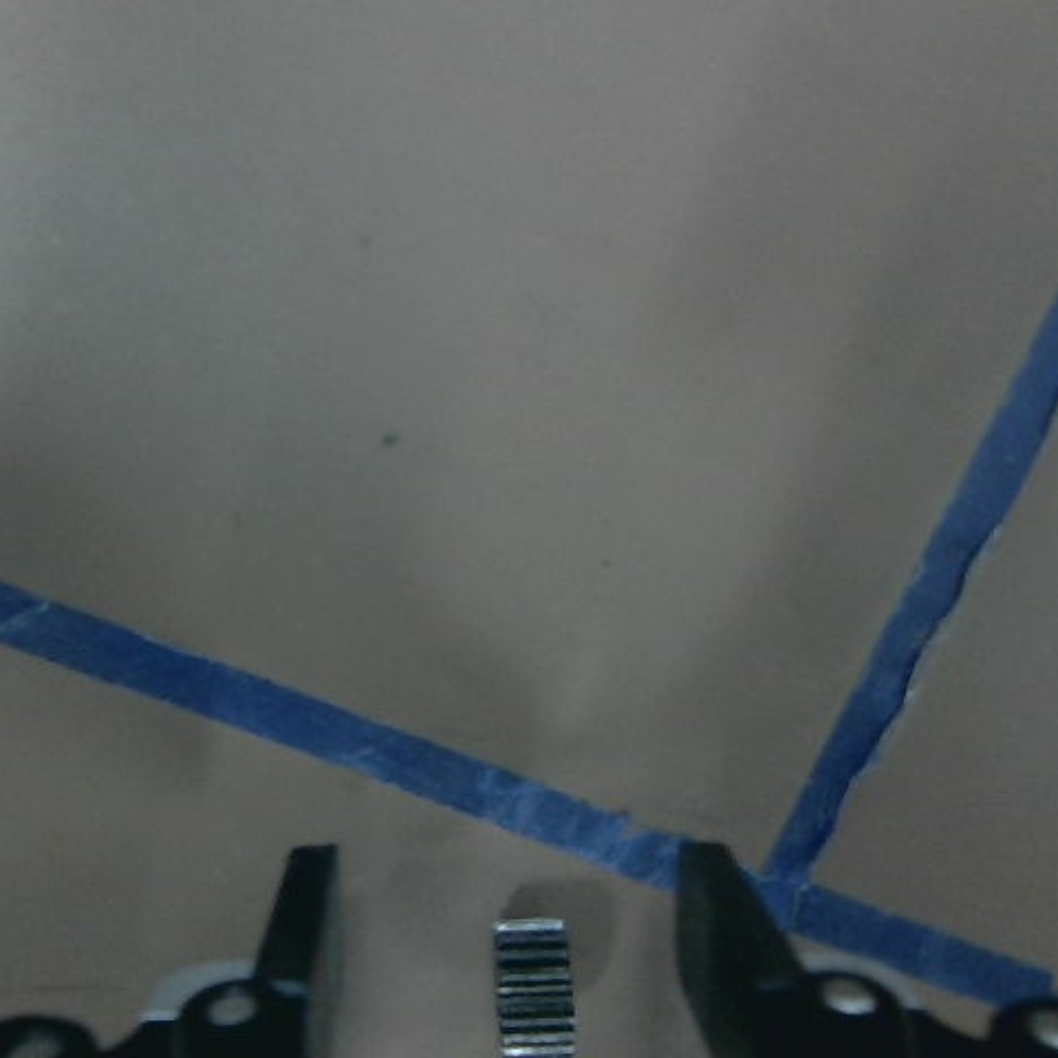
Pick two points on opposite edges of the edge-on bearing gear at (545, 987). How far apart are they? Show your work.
True span ≈ 1.4 cm
Edges: (494, 987), (574, 987)
Span in the image = 574 − 494 = 80 px
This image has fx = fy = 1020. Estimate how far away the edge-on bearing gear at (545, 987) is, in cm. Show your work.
Depth = focal length × true span ÷ span in the image = 1020 × 1.4 ÷ 80 = 17.9 cm
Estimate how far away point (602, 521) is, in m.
0.168
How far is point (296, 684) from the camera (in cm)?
17.3
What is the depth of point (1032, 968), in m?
0.184
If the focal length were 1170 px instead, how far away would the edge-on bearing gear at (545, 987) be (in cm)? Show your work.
Depth = focal length × true span ÷ span in the image = 1170 × 1.4 ÷ 80 = 20.5 cm
